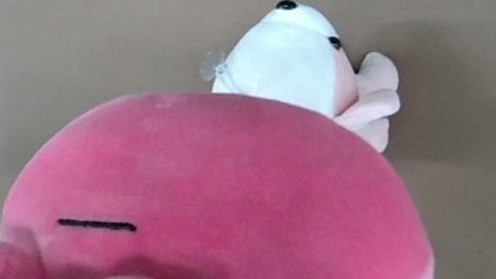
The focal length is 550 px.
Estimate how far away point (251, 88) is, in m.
0.373
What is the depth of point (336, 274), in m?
0.172
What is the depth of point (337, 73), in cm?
37.3
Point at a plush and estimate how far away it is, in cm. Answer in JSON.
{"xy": [289, 59], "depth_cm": 37.0}
